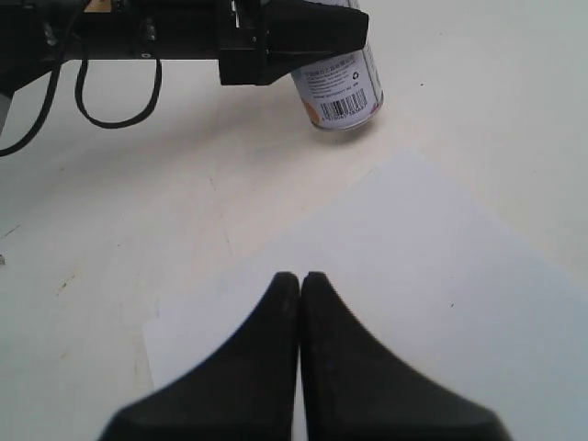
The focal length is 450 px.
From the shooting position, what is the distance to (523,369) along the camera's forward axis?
20.9cm

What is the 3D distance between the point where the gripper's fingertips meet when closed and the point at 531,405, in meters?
0.141

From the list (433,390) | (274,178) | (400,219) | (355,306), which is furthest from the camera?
(274,178)

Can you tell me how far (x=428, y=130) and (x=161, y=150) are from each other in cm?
28.1

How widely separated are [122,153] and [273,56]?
0.280 metres

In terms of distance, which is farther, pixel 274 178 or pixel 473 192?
pixel 274 178

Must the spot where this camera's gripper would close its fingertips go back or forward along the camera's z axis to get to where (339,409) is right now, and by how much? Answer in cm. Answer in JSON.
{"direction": "back", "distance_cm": 6.4}

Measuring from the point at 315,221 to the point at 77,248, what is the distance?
0.791 feet

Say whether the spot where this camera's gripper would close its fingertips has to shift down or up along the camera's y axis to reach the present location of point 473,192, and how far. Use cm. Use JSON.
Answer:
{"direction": "up", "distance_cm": 4.0}

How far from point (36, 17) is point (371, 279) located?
26.4 cm

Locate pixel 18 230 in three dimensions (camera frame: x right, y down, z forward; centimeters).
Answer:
(-29.3, 3.0, 48.9)

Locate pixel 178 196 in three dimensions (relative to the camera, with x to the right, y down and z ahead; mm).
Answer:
(-105, -6, 417)

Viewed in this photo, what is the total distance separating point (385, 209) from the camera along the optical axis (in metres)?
0.301

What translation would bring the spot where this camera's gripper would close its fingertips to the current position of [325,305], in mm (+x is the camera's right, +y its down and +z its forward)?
(5, -12, -24)

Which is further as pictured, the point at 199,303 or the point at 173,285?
the point at 173,285

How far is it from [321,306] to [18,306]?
0.397m

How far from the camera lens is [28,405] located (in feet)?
1.052

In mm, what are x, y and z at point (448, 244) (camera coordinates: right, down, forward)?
(91, 25, 265)

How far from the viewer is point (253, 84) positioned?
312 mm

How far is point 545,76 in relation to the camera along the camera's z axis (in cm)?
33.1

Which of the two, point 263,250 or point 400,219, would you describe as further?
point 263,250

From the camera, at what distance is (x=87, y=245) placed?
0.421 metres

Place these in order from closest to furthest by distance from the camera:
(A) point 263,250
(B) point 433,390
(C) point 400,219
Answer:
(B) point 433,390 → (C) point 400,219 → (A) point 263,250

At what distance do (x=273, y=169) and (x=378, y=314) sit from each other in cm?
17.4

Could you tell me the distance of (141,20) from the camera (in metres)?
0.294

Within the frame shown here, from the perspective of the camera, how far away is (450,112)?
1.135 ft

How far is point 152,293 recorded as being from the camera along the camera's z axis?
0.346 metres
